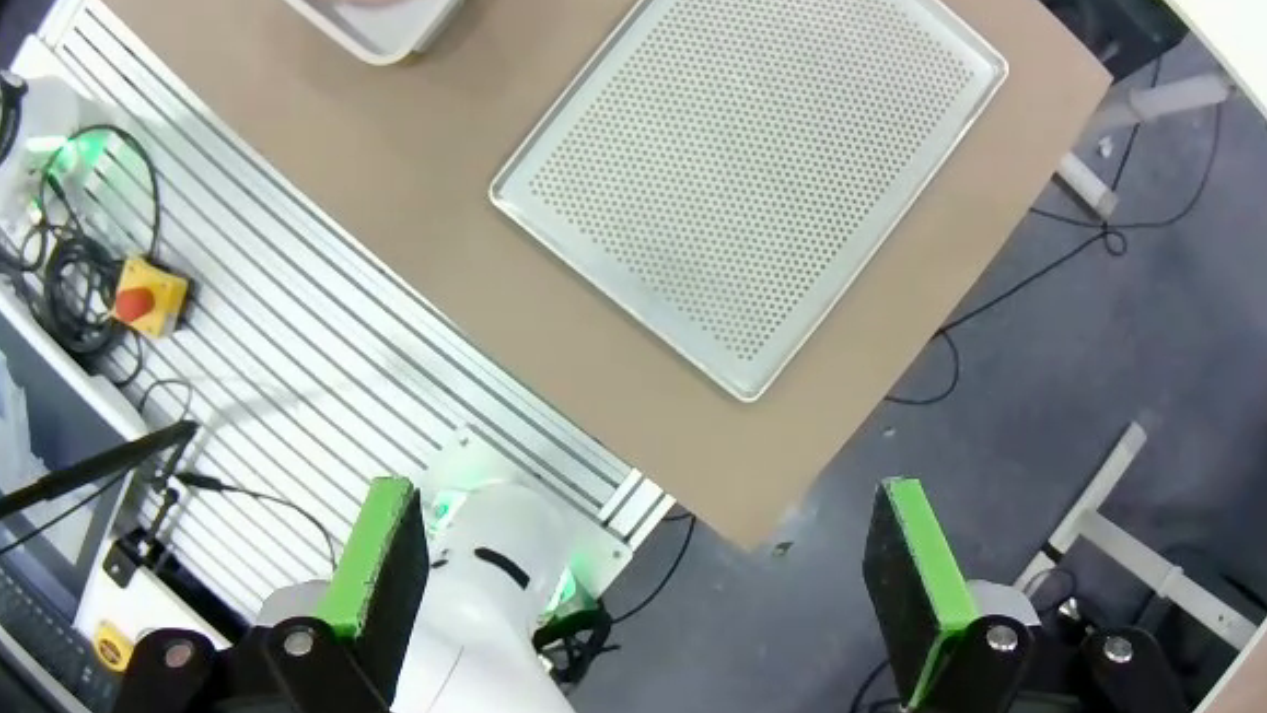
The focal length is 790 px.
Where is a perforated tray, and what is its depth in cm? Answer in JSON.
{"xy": [740, 145], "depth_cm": 69.6}
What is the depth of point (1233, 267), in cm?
156.8
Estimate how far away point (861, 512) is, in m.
1.623
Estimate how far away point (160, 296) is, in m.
0.801
